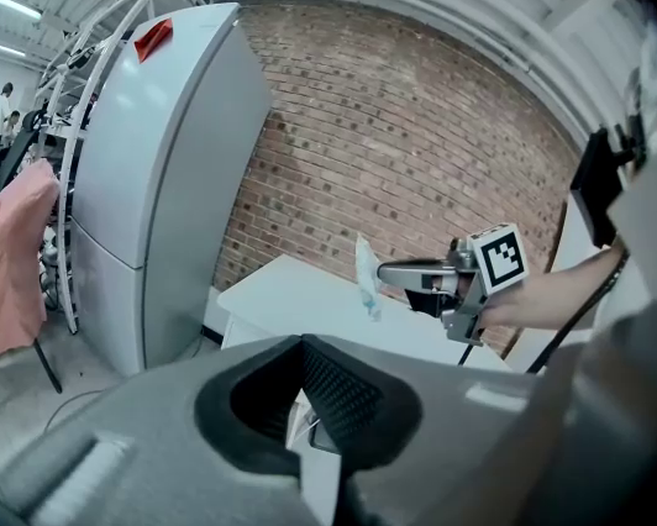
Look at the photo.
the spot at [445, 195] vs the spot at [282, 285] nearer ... the spot at [282, 285]
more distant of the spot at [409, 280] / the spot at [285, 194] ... the spot at [285, 194]
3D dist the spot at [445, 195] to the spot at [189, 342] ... 179.1 centimeters
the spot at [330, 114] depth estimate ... 85.7 centimeters
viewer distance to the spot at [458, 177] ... 91.6 centimeters
